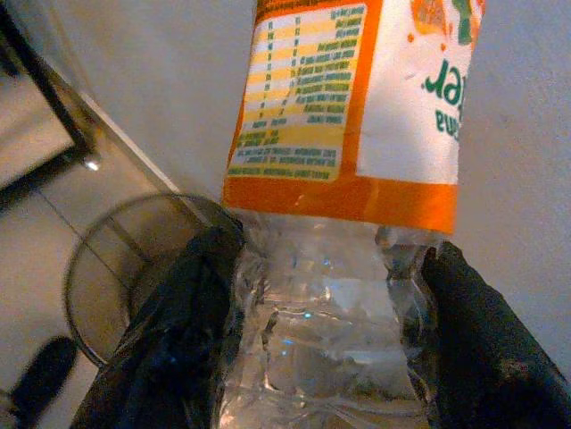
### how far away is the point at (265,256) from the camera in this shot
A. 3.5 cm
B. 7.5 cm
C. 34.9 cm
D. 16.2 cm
B. 7.5 cm

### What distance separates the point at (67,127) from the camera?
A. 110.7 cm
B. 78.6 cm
B. 78.6 cm

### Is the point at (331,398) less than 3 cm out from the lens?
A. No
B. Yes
A. No

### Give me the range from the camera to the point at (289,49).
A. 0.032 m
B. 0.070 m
B. 0.070 m

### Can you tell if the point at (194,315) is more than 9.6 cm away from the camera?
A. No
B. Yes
A. No

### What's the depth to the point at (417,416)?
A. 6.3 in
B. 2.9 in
B. 2.9 in

